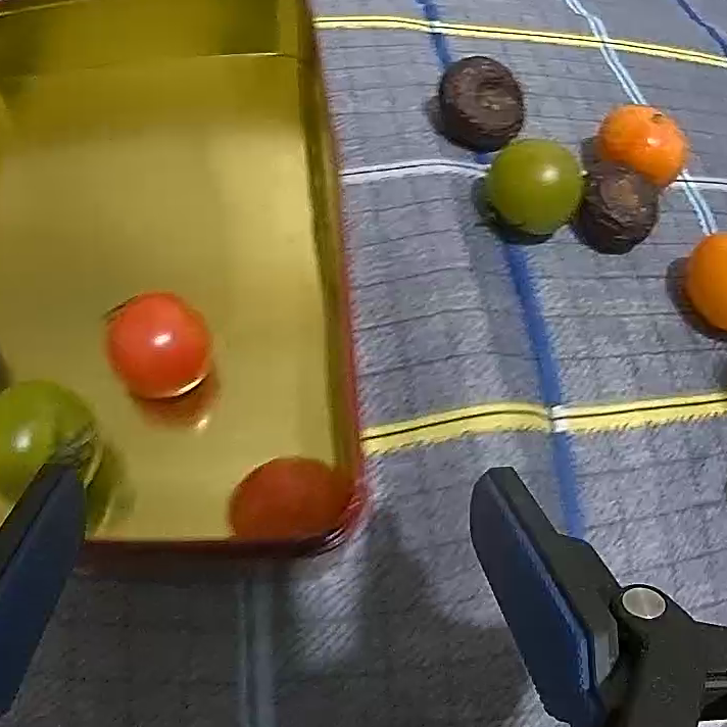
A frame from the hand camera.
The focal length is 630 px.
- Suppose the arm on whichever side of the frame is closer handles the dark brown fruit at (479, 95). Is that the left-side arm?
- no
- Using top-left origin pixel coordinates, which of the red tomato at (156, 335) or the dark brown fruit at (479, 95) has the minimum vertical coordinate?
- the dark brown fruit
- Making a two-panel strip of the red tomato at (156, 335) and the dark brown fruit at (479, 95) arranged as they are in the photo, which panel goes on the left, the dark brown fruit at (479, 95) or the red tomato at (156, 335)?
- the red tomato
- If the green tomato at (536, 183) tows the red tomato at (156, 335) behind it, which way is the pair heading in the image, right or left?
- right
